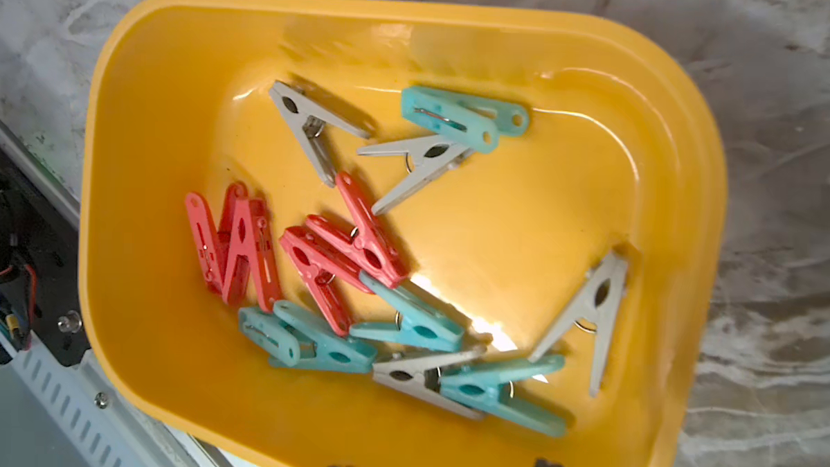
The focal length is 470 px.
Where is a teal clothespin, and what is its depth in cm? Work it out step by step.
Position in the image: (448, 112)
Endpoints: (401, 108), (522, 133)
Apparent span = sqrt((522 - 401)^2 + (133 - 108)^2) = 124 px
True span: about 5.5 cm
Depth = focal length * true span / apparent span = 470 * 5.5 / 124 = 20.8 cm
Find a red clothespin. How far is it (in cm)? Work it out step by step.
Position in the image: (236, 251)
Endpoints: (199, 259), (271, 243)
Apparent span = sqrt((271 - 199)^2 + (259 - 243)^2) = 74 px
True span: about 3.9 cm
Depth = focal length * true span / apparent span = 470 * 3.9 / 74 = 24.8 cm
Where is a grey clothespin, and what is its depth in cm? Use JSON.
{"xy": [305, 115], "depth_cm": 22.5}
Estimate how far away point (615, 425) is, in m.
0.185
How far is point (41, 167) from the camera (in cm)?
31.4
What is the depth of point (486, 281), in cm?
21.4
